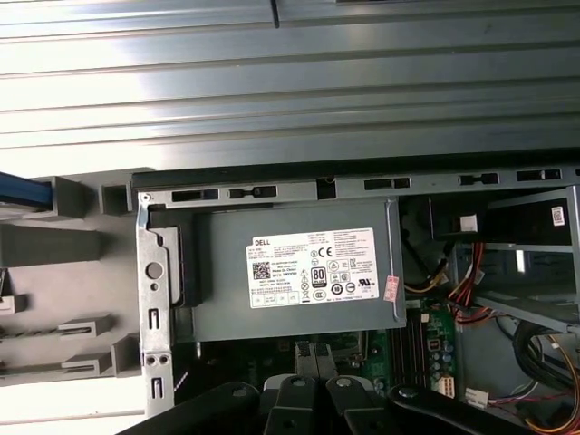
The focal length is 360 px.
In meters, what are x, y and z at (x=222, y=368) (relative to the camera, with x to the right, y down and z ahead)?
(-0.066, 0.144, 0.351)

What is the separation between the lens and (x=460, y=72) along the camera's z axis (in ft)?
1.27

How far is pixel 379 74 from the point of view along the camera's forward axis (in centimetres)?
38.5

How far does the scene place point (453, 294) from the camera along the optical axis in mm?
324

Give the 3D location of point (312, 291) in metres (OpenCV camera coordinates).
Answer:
(0.013, 0.041, 0.215)

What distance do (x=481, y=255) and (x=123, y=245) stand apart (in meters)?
0.34

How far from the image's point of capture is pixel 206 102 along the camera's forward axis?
0.38m

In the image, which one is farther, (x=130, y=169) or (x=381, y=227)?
(x=130, y=169)

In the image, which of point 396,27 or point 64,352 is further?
point 396,27

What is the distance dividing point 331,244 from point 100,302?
0.894 feet

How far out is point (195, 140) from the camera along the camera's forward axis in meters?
0.38

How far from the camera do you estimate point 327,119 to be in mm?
382

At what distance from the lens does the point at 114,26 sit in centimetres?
38.4

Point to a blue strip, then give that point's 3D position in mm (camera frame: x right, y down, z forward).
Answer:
[21, 191], at (-225, -26, 296)

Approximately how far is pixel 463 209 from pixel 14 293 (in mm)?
422

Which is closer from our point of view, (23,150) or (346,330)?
(346,330)

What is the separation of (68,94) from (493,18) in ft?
1.54

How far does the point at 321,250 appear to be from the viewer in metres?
0.22
